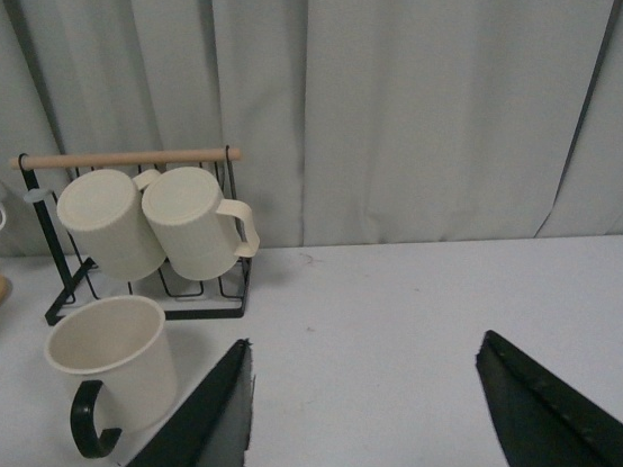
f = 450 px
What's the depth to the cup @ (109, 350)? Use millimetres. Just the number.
417
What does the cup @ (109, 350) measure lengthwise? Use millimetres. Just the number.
116
